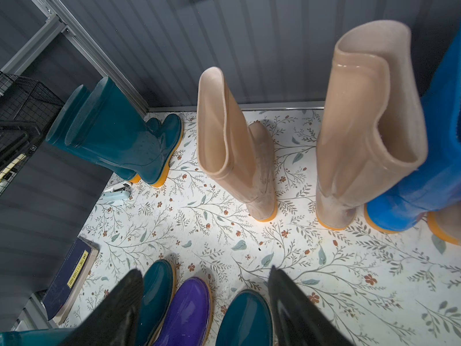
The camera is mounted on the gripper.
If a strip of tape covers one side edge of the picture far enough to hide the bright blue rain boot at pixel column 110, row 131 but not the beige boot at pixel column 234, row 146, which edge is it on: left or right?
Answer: left
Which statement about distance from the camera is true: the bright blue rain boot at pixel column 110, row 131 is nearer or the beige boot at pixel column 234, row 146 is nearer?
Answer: the beige boot is nearer
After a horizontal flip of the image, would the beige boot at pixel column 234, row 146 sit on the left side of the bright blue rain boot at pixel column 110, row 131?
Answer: yes
